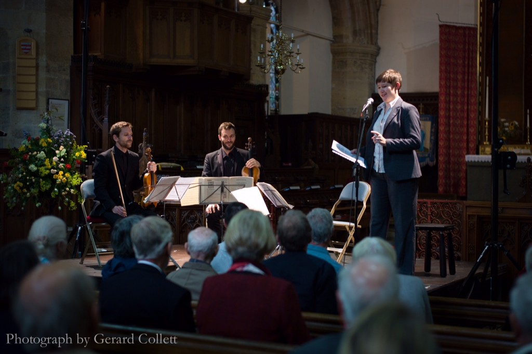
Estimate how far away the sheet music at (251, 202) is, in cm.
589.1
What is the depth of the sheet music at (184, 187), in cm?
605.9
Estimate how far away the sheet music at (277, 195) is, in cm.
607.4
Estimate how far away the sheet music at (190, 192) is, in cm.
607.4
